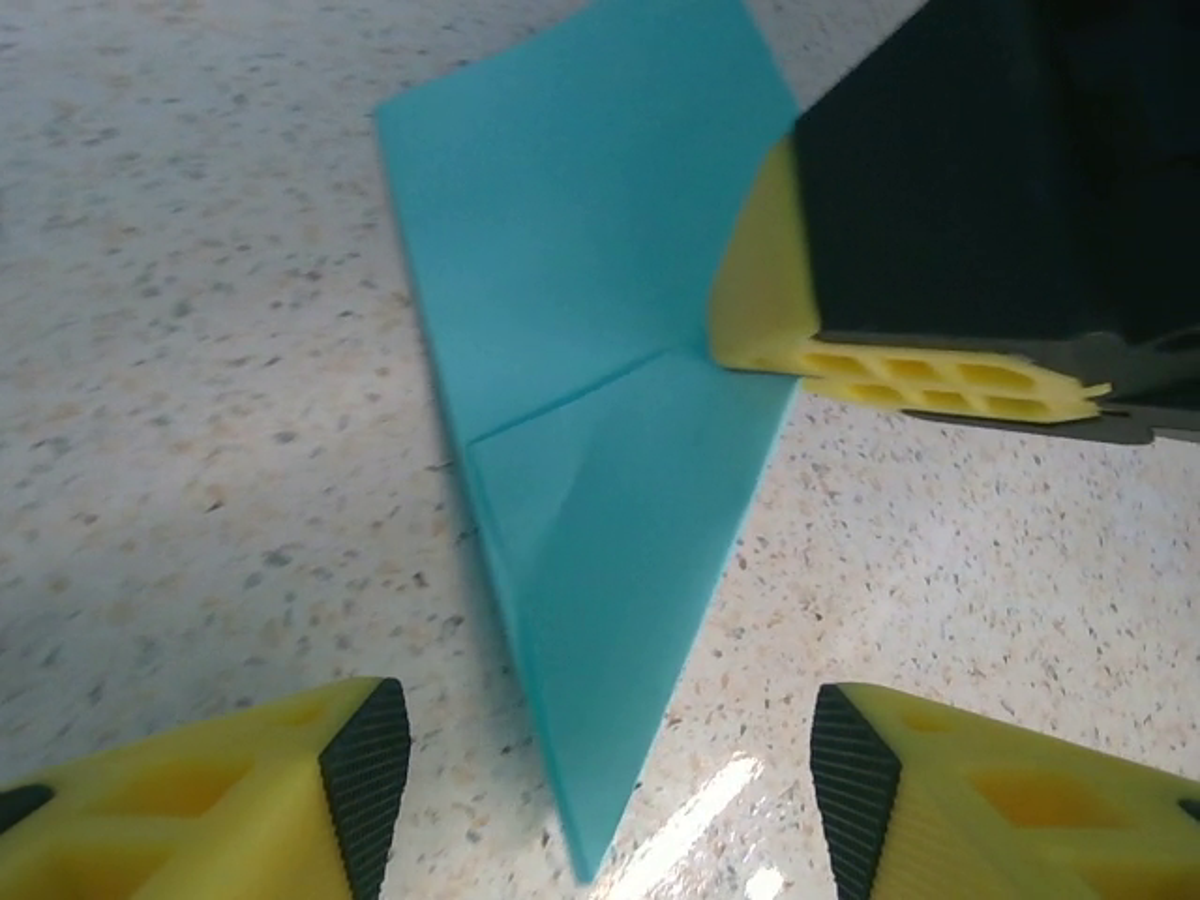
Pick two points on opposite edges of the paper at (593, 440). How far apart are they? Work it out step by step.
Real size ≈ 7.6 cm
Endpoints: (461, 472), (791, 394)
Size in pixels = √((791 − 461)² + (472 − 394)²) = 339 px
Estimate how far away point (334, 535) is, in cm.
15.4
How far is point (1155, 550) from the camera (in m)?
0.281
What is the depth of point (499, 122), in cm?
20.0
